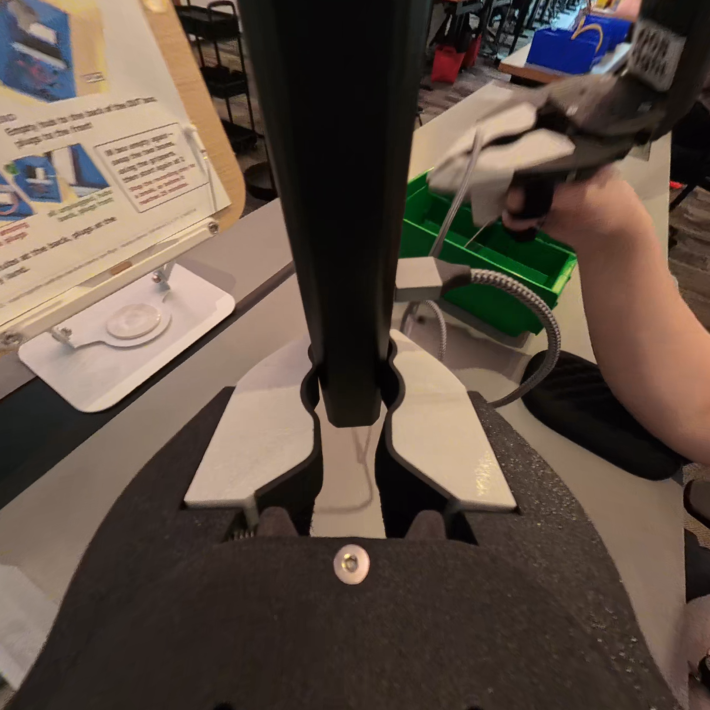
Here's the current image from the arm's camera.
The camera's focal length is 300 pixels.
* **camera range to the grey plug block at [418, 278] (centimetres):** 12.6
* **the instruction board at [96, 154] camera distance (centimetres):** 24.4
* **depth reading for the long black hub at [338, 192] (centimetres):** 5.0
